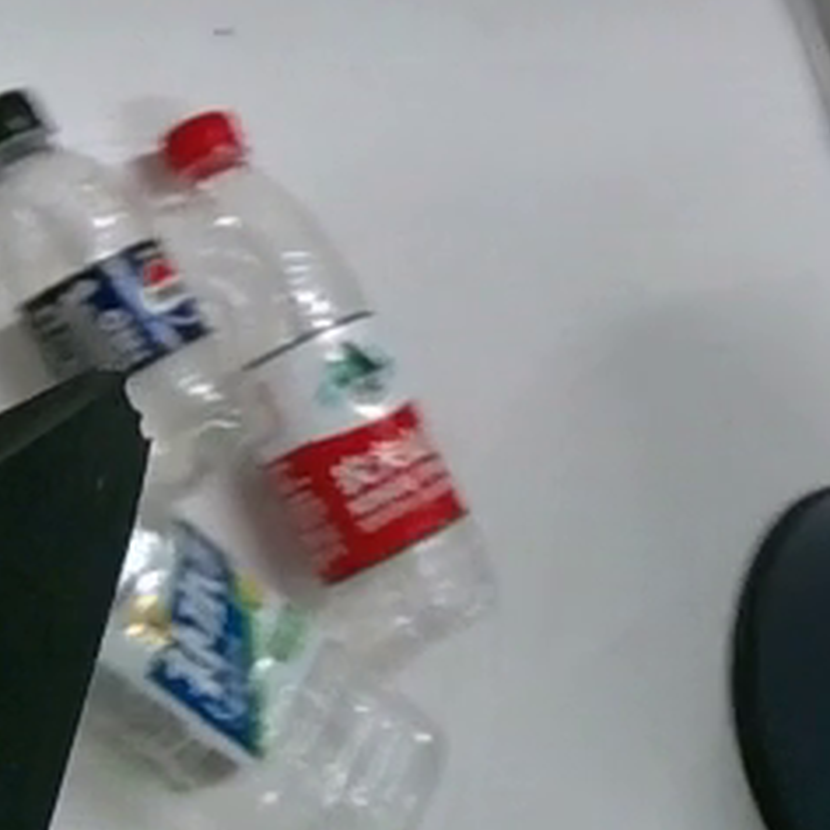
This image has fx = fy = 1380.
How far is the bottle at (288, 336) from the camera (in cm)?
54.1
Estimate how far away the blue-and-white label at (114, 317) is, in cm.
46.6
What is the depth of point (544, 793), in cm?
59.8
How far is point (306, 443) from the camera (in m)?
0.517
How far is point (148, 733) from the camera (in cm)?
44.6
